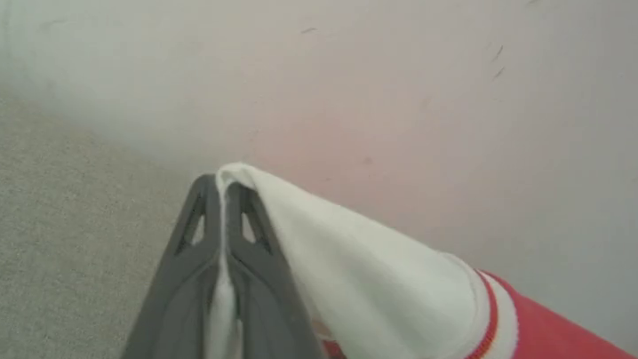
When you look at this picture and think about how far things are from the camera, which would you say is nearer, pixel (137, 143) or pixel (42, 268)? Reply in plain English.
For pixel (137, 143) versus pixel (42, 268), closer to the camera is pixel (42, 268).

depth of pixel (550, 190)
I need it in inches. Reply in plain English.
Judging by eye, pixel (550, 190) is 21.9 inches from the camera.

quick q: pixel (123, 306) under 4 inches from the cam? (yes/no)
no

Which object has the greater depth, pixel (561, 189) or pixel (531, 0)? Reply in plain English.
When pixel (561, 189) and pixel (531, 0) are compared by camera distance, the farther is pixel (561, 189).

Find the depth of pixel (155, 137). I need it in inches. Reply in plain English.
In camera coordinates, pixel (155, 137) has a depth of 17.7 inches.

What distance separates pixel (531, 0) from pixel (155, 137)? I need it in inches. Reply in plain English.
The real-world distance between pixel (531, 0) and pixel (155, 137) is approximately 14.8 inches.

